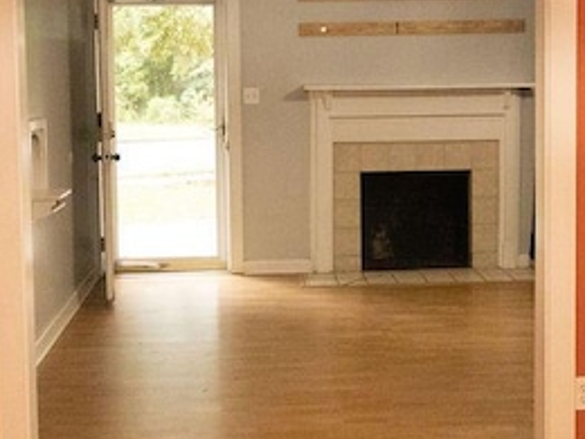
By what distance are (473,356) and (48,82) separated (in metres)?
2.78

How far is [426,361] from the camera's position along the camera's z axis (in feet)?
15.9

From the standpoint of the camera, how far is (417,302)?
6085mm

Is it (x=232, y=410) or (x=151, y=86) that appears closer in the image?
(x=232, y=410)

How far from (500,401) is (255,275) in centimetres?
300

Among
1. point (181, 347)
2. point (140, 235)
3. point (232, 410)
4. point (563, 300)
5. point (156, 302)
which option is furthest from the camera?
point (140, 235)

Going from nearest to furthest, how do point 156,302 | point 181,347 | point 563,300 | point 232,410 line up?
point 563,300, point 232,410, point 181,347, point 156,302

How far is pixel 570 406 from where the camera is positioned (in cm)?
328

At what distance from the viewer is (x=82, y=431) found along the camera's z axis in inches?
156

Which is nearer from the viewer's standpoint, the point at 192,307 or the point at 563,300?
the point at 563,300

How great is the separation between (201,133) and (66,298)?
187 cm

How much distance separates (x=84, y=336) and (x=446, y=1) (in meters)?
3.53

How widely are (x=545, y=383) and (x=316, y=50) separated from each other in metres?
4.08

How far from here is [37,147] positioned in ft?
16.6

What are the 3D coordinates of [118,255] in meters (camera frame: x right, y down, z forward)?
(-1.31, 0.27, 7.20)

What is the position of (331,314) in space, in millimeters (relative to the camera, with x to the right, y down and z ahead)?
(239, 569, 5854)

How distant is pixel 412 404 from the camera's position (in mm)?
4243

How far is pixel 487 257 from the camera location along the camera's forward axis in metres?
7.03

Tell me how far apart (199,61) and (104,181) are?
1.35m

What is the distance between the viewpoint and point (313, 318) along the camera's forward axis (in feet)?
18.8

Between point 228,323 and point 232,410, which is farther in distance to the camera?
point 228,323

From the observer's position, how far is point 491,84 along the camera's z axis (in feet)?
22.6

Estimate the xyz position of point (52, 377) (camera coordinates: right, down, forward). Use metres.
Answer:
(-1.16, 0.76, 4.67)
